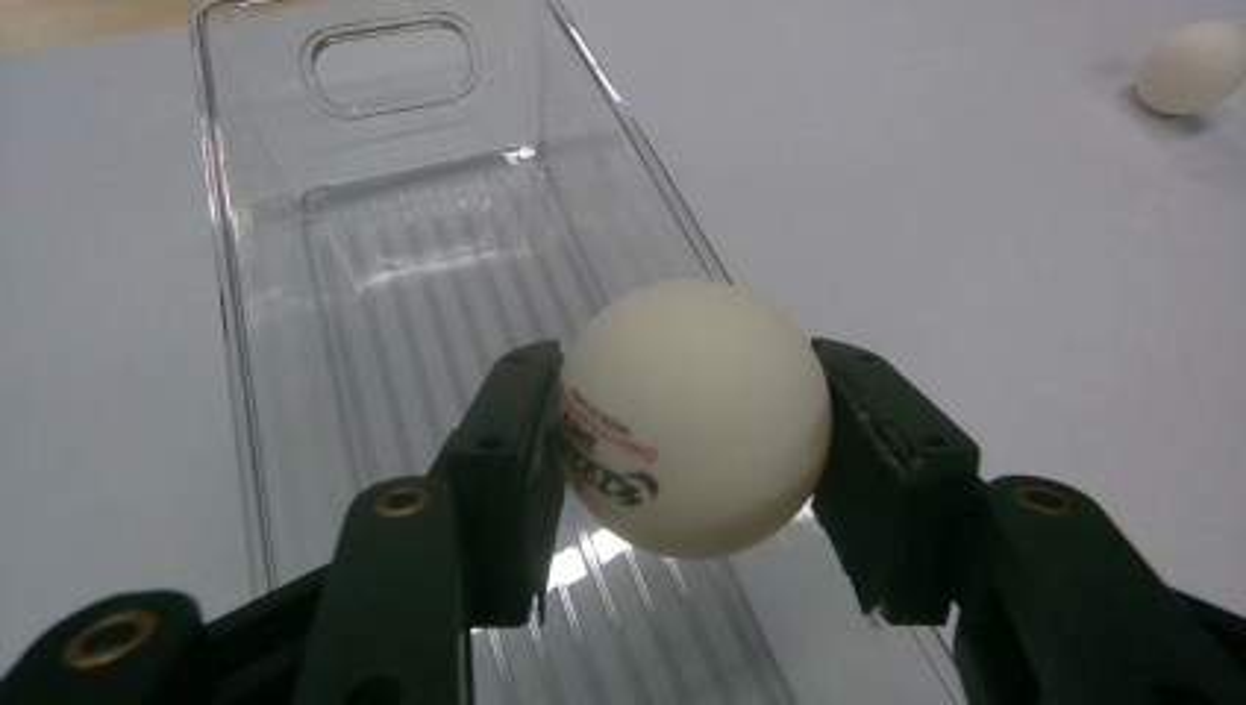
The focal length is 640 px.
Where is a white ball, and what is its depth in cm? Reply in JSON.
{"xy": [694, 424], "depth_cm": 7.0}
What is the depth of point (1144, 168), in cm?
28.5
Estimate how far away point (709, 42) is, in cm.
30.6
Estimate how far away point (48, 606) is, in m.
0.166
